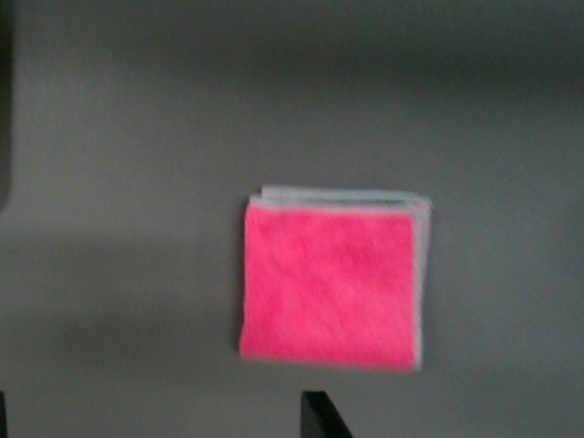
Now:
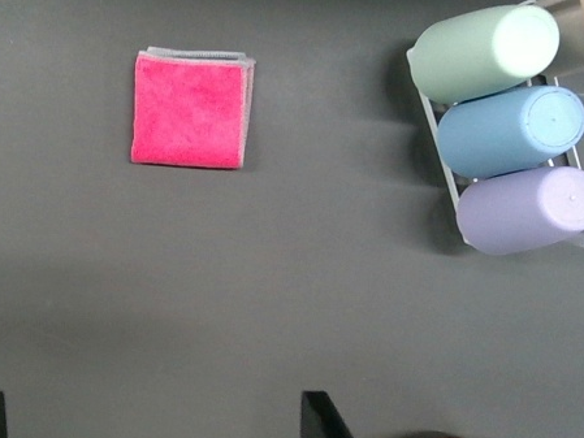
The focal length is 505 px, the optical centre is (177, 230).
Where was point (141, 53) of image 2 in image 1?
[253, 201]
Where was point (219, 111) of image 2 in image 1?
[377, 283]
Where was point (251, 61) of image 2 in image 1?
[426, 205]
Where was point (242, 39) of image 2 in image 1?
[411, 169]
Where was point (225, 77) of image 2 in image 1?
[386, 232]
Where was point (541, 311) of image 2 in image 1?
out of view
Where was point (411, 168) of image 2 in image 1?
out of view
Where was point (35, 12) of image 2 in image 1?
[95, 141]
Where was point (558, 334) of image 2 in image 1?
out of view
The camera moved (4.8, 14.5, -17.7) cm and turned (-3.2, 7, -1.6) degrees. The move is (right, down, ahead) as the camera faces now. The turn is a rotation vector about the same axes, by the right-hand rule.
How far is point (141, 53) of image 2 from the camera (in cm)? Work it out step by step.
Same point in image 1: (253, 201)
Lens distortion: small
Without the rotation = (253, 201) rotated by (3.2, -7, 1.6) degrees = (192, 174)
Disparity in y = 174 - 53 = 121 px
Pixels from centre = 174 - 230 = -56 px
Depth = (focal length * move down - pixels from centre * move ahead) / disparity = (505 * 14.5 - (-56) * (-17.7)) / 121 = (7322.5 - 991.2) / 121 = 6331.3 / 121 = 52.3 cm
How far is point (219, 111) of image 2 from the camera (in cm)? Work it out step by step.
Same point in image 1: (377, 283)
Lens distortion: small
Without the rotation = (377, 283) rotated by (3.2, -7, 1.6) degrees = (307, 258)
Disparity in y = 258 - 111 = 147 px
Pixels from centre = 258 - 230 = 28 px
Depth = (focal length * move down - pixels from centre * move ahead) / disparity = (505 * 14.5 - 28 * (-17.7)) / 147 = (7322.5 - (-495.6)) / 147 = 7818.1 / 147 = 53.2 cm
